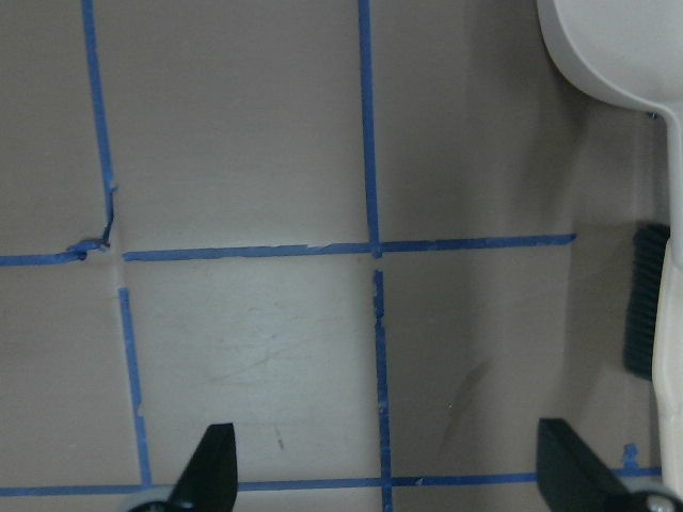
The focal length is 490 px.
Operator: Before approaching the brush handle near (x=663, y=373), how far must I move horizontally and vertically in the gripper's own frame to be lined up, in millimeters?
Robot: The in-plane displacement from the gripper axis to the brush handle near (x=663, y=373) amounts to 263 mm to the right and 74 mm down.
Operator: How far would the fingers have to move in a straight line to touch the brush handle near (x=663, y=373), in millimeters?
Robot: The brush handle near (x=663, y=373) sits 381 mm from the gripper's fingertips.
